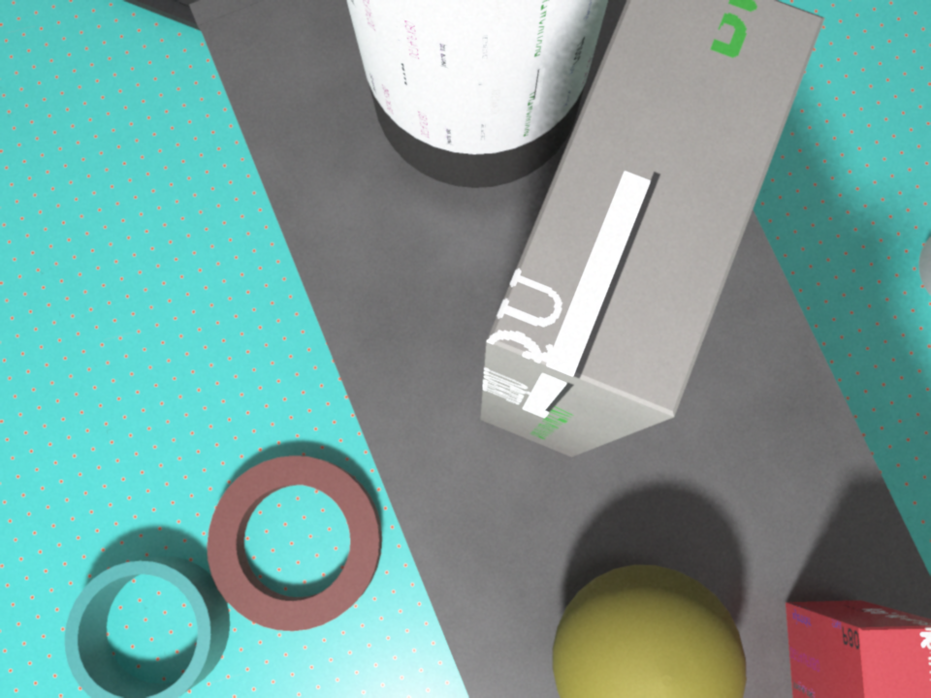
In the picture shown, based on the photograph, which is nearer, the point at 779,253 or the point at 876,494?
the point at 876,494

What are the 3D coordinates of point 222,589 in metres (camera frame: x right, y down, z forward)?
(-0.160, 0.159, 0.620)

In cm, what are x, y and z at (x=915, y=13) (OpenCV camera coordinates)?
(33.7, -25.1, 70.4)

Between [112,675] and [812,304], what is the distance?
1.773ft

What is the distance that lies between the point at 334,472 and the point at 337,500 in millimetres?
19

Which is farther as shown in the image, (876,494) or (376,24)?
(876,494)

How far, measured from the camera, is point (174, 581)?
598mm

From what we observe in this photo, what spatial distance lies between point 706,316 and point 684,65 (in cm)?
5.2

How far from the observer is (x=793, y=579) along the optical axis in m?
0.37

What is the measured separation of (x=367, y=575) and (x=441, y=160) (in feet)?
1.12

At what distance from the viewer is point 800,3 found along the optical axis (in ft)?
2.31

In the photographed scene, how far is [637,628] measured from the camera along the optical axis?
0.30m

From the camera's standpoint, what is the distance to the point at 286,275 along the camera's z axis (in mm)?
677

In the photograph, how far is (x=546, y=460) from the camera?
0.38 m

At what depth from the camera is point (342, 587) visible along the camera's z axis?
620 millimetres

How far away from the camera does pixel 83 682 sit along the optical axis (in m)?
0.59

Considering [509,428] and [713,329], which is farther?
[713,329]

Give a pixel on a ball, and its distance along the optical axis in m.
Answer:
[648, 639], 0.302 m
